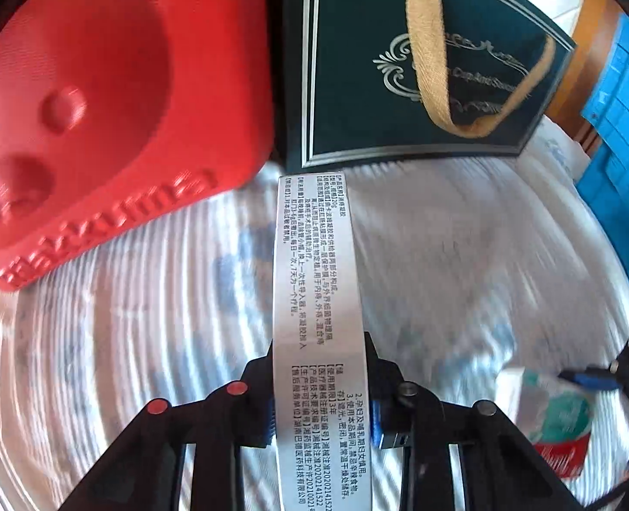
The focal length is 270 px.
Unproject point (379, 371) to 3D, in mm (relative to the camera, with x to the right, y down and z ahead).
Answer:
(23, 40, 85)

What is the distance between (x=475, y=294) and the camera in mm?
128

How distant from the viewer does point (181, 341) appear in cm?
11.4

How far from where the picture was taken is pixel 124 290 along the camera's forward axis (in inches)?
4.92

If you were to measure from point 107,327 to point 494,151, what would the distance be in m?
0.32

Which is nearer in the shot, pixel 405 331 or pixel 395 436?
pixel 395 436

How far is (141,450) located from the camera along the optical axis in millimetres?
46

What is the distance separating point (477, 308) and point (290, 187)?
0.379ft

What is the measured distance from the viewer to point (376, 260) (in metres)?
0.14

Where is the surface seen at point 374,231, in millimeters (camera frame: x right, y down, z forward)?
(34, -14, 148)

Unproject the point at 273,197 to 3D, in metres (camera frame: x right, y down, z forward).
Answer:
(-0.025, -0.036, 0.159)

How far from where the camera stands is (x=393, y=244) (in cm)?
14.4

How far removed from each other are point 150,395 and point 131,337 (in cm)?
3.2

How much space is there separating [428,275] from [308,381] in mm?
90

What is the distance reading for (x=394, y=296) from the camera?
0.13 m

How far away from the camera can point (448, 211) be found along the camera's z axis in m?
0.16

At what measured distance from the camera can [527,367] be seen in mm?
107

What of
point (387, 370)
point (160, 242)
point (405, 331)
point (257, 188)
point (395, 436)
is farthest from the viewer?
point (257, 188)

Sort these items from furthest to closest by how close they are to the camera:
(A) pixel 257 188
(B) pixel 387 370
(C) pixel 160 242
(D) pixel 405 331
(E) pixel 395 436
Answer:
1. (A) pixel 257 188
2. (C) pixel 160 242
3. (D) pixel 405 331
4. (B) pixel 387 370
5. (E) pixel 395 436

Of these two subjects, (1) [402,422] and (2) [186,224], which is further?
(2) [186,224]

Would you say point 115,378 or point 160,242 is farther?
point 160,242

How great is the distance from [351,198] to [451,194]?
0.07m

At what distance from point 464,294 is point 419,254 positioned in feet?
0.11
